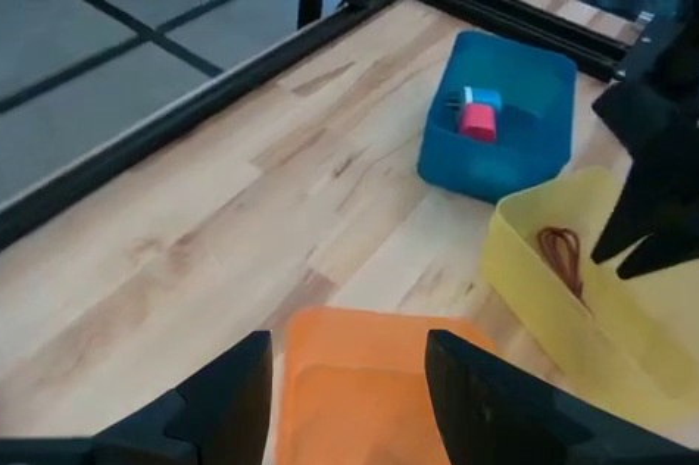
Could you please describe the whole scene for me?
Three open containers, one blue, one yellow and one orange, sit on a light wooden surface with a dark frame along its edge. The blue one holds small pink and blue-and-white items, and the yellow one holds a looped reddish-brown cord. Black gripper fingers are visible at the bottom, and another dark gripper-like shape reaches in from the right.
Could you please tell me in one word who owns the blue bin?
Unknown
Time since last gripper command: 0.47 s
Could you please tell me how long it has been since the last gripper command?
It has been 0.47 s since the last gripper command.
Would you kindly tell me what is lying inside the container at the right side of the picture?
It looks like a bundled reddish-brown cord or cable.
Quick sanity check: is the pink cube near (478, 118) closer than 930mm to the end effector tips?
yes
